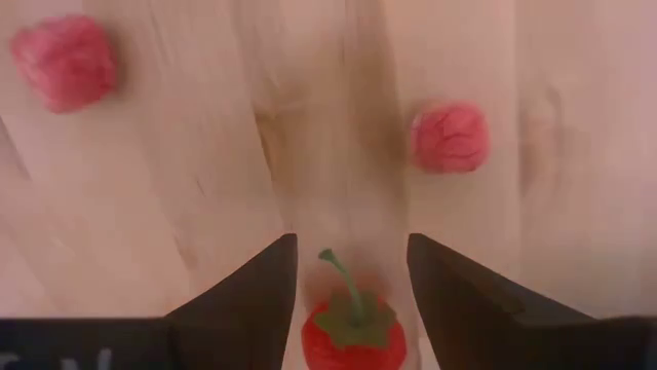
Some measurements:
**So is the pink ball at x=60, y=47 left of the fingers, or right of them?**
left

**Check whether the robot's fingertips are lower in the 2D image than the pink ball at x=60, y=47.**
yes

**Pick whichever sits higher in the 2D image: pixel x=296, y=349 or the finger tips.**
the finger tips

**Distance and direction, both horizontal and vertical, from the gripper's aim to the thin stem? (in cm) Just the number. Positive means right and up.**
(-1.0, -1.8)

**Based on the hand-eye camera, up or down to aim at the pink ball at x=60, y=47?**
up

